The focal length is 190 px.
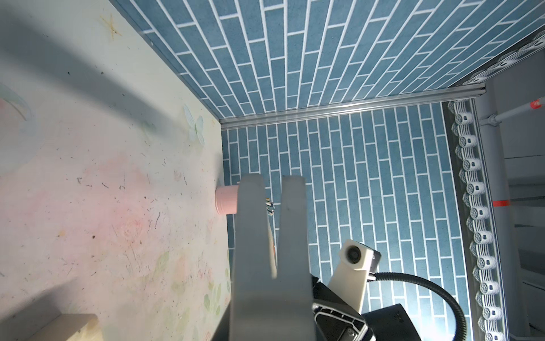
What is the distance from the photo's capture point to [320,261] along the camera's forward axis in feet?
2.333

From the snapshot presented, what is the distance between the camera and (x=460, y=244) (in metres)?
0.674

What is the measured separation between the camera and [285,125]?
2.438 feet

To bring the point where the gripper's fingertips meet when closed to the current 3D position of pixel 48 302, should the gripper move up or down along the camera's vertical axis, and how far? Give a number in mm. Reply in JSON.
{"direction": "down", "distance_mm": 53}

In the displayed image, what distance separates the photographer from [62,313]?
18.6cm

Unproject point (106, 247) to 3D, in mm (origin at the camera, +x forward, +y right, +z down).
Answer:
(237, -198, 75)

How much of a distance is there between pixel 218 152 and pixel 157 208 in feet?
1.183

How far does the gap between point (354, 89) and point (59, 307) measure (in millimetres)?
769

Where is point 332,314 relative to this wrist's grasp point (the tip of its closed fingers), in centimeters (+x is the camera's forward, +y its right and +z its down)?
(10.8, 7.1, 8.1)

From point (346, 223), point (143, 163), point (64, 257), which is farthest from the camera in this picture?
point (346, 223)

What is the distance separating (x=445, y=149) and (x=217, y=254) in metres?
0.874

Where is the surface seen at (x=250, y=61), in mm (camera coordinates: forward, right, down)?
(468, -40, -278)

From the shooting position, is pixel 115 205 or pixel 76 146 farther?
pixel 115 205

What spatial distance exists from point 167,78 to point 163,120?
93 millimetres

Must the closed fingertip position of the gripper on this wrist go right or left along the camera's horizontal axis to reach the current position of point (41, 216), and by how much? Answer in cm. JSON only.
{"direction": "left", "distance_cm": 20.7}

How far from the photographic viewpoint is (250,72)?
1.651ft

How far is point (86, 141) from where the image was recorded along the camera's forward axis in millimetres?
221

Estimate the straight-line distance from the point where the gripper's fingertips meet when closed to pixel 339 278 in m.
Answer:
0.190

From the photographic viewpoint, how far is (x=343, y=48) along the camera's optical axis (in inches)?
17.54

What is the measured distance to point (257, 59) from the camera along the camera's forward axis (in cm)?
46.4

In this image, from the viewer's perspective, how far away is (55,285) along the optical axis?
0.182 meters

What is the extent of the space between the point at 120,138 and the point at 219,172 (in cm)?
40.4

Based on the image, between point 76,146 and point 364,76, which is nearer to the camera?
point 76,146

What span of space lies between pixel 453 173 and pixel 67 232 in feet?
3.332

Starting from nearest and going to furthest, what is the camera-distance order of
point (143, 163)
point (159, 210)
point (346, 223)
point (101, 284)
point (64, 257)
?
point (64, 257) < point (101, 284) < point (143, 163) < point (159, 210) < point (346, 223)

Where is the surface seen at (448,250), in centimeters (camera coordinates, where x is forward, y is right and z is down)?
(67.5, 64.7, 22.3)

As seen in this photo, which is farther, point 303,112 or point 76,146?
point 303,112
